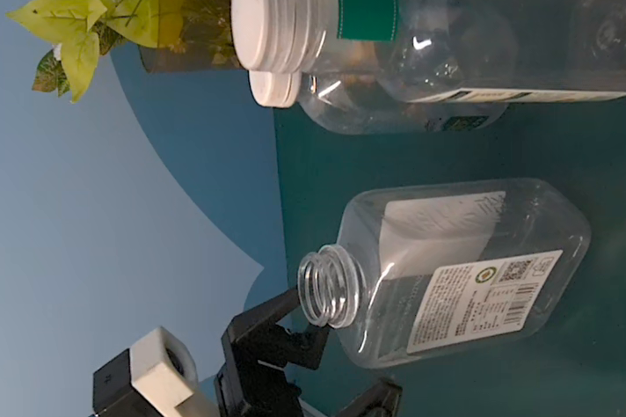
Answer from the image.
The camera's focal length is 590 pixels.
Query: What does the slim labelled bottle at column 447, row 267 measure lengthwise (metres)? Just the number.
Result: 0.167
